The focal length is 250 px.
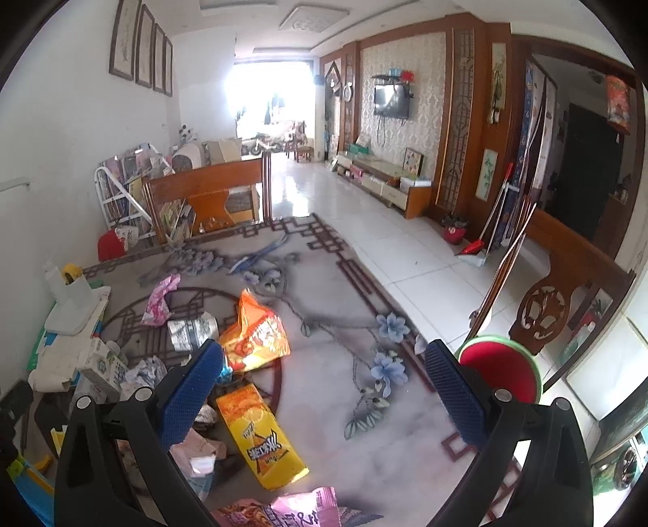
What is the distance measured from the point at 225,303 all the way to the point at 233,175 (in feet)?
1.391

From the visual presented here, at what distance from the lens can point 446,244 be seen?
214.4 centimetres

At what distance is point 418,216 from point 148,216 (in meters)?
2.539

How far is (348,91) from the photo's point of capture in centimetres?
336.5

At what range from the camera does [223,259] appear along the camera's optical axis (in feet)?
1.894

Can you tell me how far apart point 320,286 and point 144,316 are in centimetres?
35.6

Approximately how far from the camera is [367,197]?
305.3 centimetres

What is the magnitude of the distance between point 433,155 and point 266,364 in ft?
9.189

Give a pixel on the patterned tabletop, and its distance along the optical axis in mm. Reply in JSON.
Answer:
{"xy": [348, 307], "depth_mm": 456}

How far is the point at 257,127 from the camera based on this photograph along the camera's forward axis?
445.7 cm

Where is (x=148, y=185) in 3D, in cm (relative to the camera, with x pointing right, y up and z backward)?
(-52.8, 26.2, -57.8)

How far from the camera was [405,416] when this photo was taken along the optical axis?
0.284m

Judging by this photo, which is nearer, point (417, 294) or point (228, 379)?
point (228, 379)

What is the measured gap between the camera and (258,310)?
0.339 meters

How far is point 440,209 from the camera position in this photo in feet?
7.927

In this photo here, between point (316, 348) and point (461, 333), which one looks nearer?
point (316, 348)

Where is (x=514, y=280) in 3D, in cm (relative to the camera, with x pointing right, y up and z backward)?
(167.9, -6.3, -172.7)

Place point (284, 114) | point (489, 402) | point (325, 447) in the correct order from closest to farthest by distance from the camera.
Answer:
point (489, 402) → point (325, 447) → point (284, 114)
